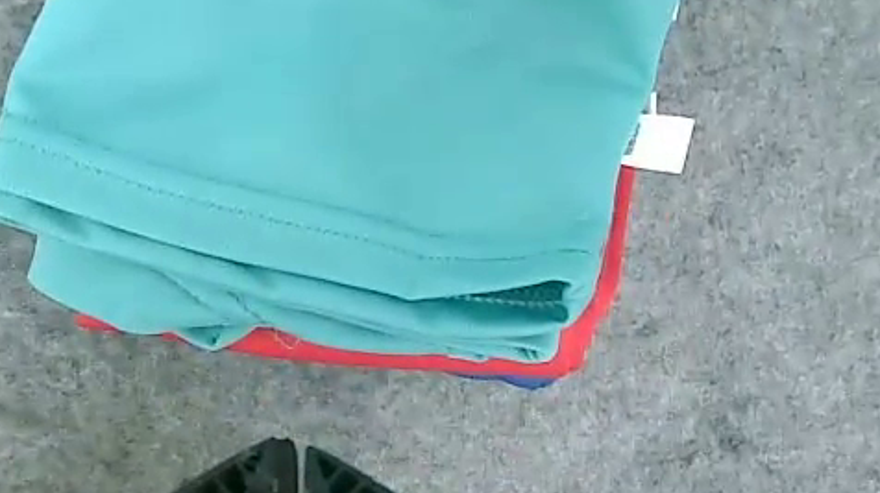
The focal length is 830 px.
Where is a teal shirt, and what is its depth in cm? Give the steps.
Location: (341, 128)
Edge pixels: (16, 66), (686, 144)
Size in pixels = √((686 − 16)² + (144 − 66)²) = 675 px
Physical size ≈ 15.5 cm
Depth = focal length × physical size ÷ size in pixels = 830 × 15.5 ÷ 675 = 19.1 cm
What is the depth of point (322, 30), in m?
0.189
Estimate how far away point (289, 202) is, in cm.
19.3
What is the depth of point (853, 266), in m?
0.305
